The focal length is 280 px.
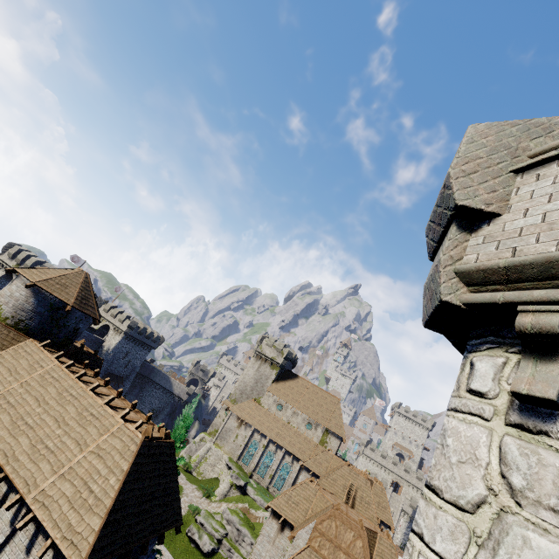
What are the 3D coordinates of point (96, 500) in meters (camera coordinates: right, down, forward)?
(-7.09, 8.54, 10.83)

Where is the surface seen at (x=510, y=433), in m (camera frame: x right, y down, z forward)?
(2.07, 1.38, 2.51)

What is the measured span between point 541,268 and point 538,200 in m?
1.07

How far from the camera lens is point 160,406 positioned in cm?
6600

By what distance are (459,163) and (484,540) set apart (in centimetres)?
429

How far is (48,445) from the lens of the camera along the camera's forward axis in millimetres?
12203

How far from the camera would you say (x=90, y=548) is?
9641 millimetres

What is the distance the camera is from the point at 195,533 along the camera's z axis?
1108 inches

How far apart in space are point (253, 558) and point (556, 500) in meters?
32.6

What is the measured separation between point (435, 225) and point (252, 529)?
127 feet

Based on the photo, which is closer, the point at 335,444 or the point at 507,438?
the point at 507,438

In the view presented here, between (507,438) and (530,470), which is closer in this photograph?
(530,470)

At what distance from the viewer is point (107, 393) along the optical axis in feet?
53.2

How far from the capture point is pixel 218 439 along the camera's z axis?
1833 inches

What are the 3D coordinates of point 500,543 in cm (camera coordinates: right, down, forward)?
(170, 202, 214)

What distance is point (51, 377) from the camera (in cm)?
1501

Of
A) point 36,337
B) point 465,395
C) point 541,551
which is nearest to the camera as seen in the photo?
point 541,551

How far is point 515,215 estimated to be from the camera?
337cm

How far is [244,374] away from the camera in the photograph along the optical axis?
54.3 meters

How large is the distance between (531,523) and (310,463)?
148 feet

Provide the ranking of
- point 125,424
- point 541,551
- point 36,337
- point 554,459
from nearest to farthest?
point 541,551
point 554,459
point 125,424
point 36,337

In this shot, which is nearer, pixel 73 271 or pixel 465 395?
pixel 465 395

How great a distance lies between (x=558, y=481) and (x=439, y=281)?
2.03 meters
